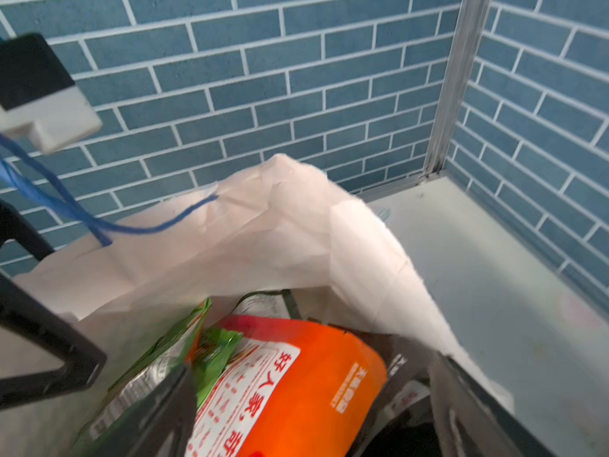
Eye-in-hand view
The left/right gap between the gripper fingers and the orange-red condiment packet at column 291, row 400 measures 8 mm to the left.
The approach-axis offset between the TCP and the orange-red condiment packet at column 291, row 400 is 44 mm.
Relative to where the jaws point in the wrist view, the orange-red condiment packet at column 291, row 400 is 87 mm down.
